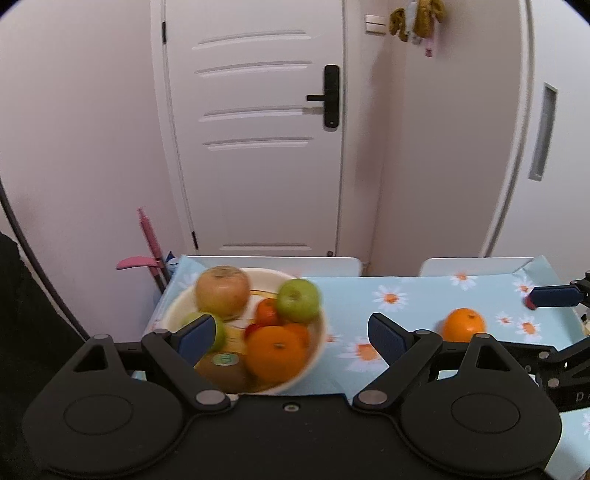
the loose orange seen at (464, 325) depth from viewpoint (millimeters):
281
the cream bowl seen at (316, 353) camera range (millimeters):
277
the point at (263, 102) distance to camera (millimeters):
1030
